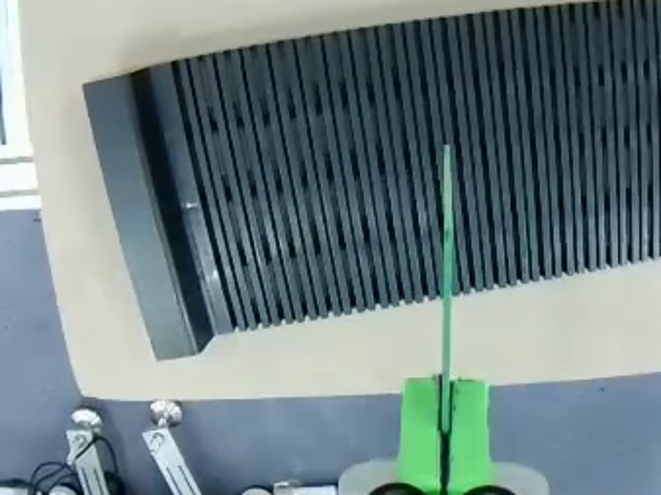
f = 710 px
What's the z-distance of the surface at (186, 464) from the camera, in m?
1.648 m.
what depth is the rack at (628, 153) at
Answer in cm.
42.2 cm.
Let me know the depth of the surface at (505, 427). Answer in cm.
163.4 cm.
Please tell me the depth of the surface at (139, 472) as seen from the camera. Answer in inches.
64.7 in.
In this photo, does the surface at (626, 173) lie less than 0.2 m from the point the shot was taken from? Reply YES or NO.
NO.
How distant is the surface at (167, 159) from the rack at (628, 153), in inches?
11.6 in.
